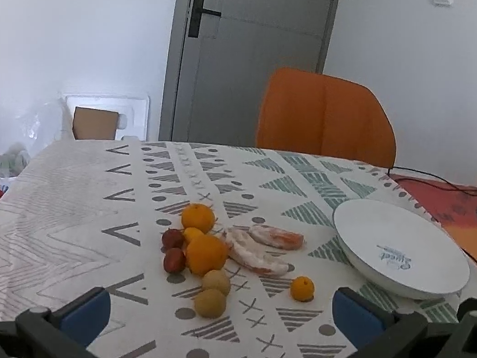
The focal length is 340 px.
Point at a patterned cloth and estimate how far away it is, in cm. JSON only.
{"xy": [83, 219], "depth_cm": 38.4}
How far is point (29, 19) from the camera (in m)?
1.345
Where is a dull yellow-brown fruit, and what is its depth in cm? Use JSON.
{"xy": [210, 303], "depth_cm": 29.0}
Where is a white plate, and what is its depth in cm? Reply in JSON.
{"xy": [404, 254], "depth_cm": 42.8}
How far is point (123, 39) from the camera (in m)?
1.541
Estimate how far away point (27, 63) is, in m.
1.461
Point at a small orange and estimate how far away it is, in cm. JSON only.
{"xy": [200, 217], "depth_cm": 38.7}
